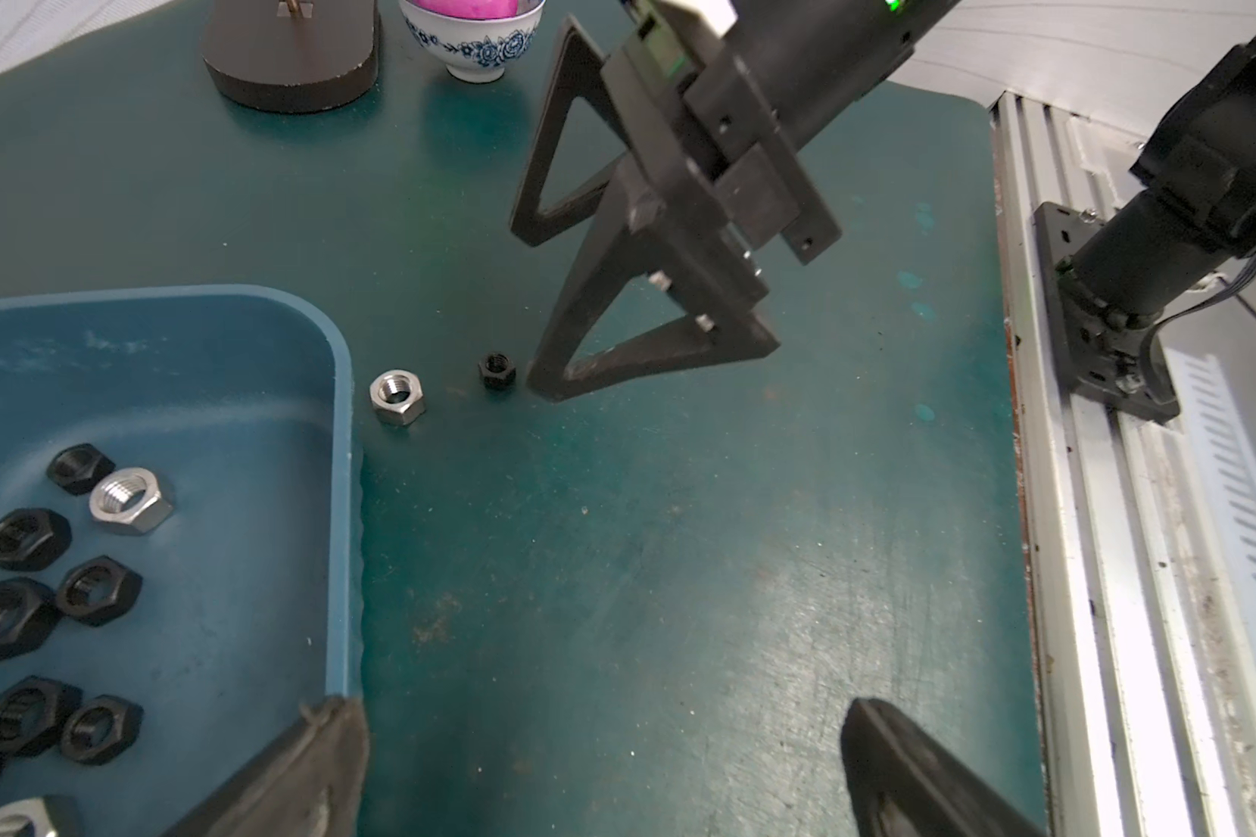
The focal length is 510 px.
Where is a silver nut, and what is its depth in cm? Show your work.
Location: (130, 502)
Edges: (105, 477), (155, 526)
Apparent span = sqrt((155 - 105)^2 + (526 - 477)^2) = 70 px
True span: about 2.8 cm
Distance = focal length * true span / apparent span = 510 * 2.8 / 70 = 20.4 cm
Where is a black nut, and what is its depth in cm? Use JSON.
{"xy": [4, 622], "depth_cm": 18.0}
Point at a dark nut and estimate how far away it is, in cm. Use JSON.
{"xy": [29, 714], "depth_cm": 17.1}
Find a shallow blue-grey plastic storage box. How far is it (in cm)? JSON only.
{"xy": [201, 380], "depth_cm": 22.3}
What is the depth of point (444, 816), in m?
0.177
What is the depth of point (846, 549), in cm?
24.9
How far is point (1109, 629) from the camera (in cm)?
24.7
